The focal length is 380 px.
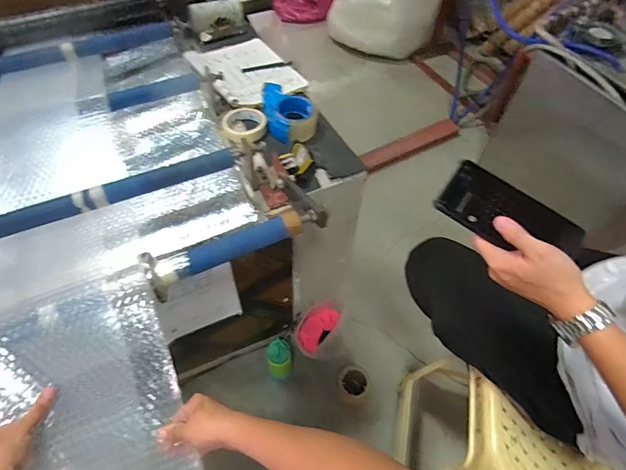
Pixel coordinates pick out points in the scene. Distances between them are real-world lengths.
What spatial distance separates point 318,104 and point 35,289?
2058 millimetres

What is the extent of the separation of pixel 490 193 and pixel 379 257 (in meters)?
1.001

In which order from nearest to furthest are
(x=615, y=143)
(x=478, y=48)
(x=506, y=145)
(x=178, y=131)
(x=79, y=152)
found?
1. (x=79, y=152)
2. (x=178, y=131)
3. (x=615, y=143)
4. (x=506, y=145)
5. (x=478, y=48)

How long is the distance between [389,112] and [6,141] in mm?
2041

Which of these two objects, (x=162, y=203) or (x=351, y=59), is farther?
(x=351, y=59)

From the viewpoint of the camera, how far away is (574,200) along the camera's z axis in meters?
1.511

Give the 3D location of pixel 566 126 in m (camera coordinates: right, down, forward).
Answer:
(0.932, -0.403, 1.479)

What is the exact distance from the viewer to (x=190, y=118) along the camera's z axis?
834mm

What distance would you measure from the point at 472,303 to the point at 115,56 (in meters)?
1.055

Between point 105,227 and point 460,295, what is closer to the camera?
point 105,227

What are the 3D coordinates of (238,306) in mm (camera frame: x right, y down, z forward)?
(-185, 174, 905)

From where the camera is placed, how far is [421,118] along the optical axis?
2243mm

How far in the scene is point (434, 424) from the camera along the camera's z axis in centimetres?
122.4

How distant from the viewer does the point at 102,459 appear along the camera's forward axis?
453mm

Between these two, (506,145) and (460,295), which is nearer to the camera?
(460,295)

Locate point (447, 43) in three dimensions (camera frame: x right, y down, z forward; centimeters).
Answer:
(81.2, -116.8, 237.7)

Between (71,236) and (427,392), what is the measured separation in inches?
44.29

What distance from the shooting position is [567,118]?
1.469 m

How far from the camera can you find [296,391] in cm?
105.5

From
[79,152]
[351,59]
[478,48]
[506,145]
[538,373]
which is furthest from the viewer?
[478,48]

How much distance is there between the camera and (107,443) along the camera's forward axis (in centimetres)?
45.8

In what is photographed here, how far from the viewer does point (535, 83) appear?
152.9cm

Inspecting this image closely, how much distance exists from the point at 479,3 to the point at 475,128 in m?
0.759
